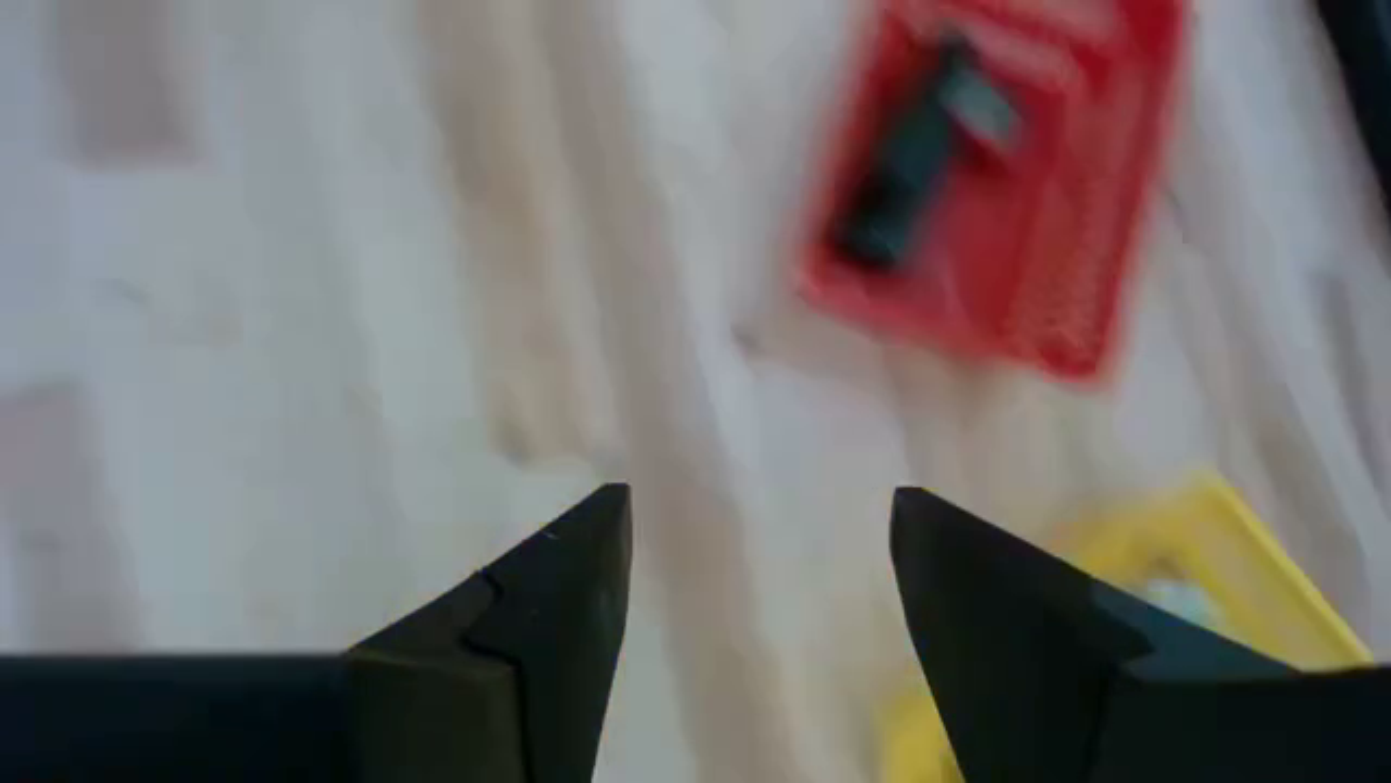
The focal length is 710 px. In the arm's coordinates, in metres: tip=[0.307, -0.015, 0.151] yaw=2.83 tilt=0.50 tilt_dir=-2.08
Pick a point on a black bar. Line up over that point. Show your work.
Black bar: at (909, 144)
Spot straight below the gripper: (679, 499)
Error right in the image ~ 0.085 m
Error up in the image ~ 0.134 m
Image right, in the arm's axes = (cos(yaw), sin(yaw)) = (cos(2.83), sin(2.83)) = (-0.952, 0.307)
Image up, in the arm's axes = (-sin(yaw), cos(yaw)) = (-0.307, -0.952)
Move = error right * image right + error up * image up = 0.085 * (-0.952, 0.307) + 0.134 * (-0.307, -0.952) = (-0.122, -0.101) m
Target = tip + move = (0.307, -0.015) + (-0.122, -0.101) = (0.185, -0.116) m
Length of the move = sqrt((-0.122)**2 + (-0.101)**2) = 0.158 m
Already lined up (within 0.02 m)? 0.158 >= 0.02, so no
